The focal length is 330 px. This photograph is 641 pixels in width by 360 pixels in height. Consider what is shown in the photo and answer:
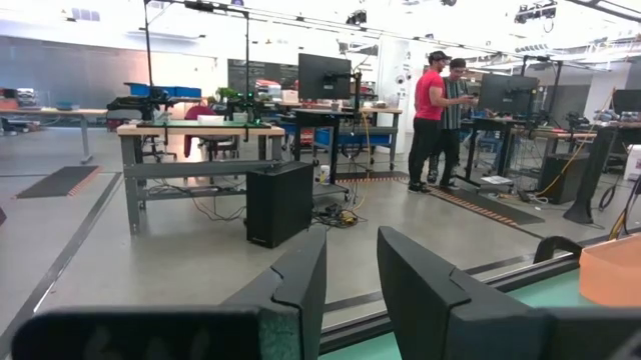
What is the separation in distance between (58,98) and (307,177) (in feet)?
13.307

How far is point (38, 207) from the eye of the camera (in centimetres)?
290.4

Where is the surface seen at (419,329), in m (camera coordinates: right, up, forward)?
(0.021, -0.033, 0.072)

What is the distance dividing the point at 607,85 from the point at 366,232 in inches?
184.31

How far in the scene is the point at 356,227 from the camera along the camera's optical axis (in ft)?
9.243

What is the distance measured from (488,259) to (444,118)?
175.1 centimetres

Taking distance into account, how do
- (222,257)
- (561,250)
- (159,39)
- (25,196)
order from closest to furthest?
(561,250) < (222,257) < (25,196) < (159,39)

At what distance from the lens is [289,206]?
8.146 ft

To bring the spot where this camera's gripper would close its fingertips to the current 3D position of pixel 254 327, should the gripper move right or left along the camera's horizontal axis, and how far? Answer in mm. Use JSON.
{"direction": "left", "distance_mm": 18}

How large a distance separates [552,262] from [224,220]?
8.576 feet

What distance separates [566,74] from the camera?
488.7 centimetres

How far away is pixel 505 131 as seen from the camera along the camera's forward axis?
3811 millimetres

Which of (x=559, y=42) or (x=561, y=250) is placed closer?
(x=561, y=250)

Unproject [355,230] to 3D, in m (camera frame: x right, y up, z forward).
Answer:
(0.268, -0.397, 2.748)

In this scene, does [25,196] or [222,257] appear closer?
[222,257]

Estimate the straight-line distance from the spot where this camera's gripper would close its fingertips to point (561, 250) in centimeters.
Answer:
66.8

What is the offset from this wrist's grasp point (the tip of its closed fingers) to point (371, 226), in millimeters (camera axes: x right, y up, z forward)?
(409, -359, 2748)

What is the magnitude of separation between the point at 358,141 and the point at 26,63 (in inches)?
175.98

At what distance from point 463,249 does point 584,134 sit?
225.5 centimetres

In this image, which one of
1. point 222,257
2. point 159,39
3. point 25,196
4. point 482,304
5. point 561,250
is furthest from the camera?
point 159,39

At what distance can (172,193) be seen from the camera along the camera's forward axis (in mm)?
2722

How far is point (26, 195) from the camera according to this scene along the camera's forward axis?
123.79 inches

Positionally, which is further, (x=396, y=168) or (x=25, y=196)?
(x=396, y=168)

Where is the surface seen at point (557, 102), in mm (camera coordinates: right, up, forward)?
(3637, 1262, 4992)

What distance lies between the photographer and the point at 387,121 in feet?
15.757

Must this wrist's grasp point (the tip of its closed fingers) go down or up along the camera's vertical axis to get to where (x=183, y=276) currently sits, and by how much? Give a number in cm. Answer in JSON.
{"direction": "down", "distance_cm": 55.0}

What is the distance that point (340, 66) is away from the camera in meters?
2.608
